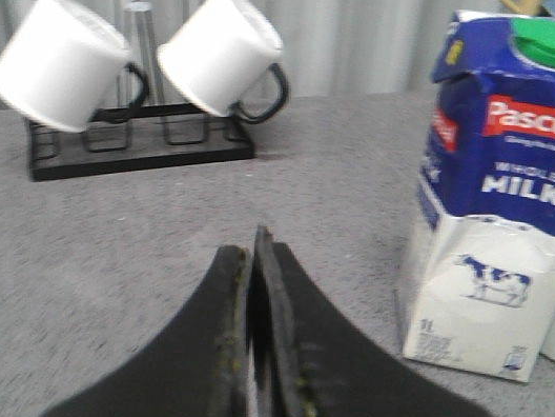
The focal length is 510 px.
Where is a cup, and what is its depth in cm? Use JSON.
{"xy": [226, 44], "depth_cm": 44.9}
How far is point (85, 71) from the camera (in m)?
0.42
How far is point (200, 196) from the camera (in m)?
0.48
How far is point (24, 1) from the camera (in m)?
0.59
